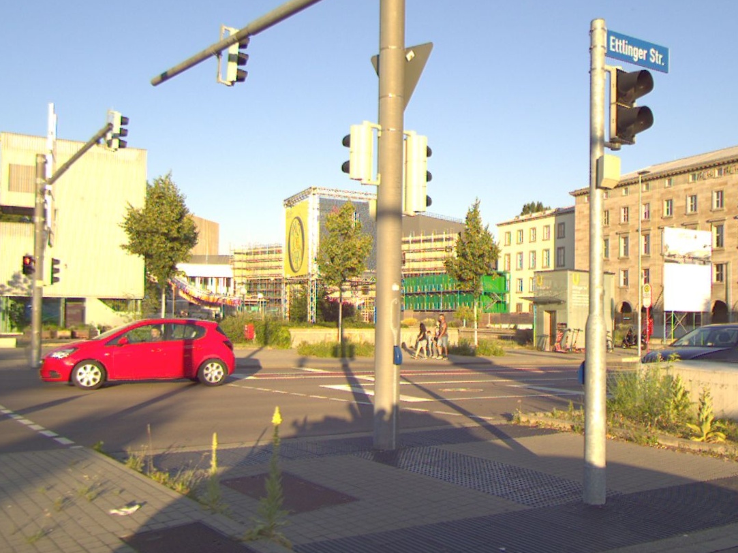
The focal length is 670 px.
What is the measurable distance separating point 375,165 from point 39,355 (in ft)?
69.8

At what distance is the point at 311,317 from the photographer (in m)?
39.1

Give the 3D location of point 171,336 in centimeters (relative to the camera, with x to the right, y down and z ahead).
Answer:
(-436, 128, 1510)

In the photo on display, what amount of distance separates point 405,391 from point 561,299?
2355 centimetres

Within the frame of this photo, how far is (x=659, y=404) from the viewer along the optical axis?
8.47 meters

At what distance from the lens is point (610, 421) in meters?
8.38

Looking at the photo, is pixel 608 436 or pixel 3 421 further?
pixel 3 421

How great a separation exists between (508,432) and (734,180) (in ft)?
257

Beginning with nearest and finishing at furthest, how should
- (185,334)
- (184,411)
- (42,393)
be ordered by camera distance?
(184,411) → (42,393) → (185,334)

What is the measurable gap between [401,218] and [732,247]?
78655 mm

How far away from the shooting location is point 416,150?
7.34m

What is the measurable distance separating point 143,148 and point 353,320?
937 inches

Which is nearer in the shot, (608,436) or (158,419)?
(608,436)

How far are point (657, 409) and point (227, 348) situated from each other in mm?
9710

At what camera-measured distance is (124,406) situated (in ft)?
36.9

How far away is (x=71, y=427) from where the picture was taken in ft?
29.3

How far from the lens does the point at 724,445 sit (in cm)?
699

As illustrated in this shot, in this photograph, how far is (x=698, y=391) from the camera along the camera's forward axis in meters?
7.07

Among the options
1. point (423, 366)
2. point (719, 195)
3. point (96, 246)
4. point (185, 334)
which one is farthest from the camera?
point (719, 195)

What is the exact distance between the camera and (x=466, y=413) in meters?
9.93

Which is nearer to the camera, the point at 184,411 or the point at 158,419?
the point at 158,419

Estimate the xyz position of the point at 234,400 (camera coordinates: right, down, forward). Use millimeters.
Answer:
(-2365, 2110, 11945)

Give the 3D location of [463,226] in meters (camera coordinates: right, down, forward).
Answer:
(4.50, -2.28, 31.64)
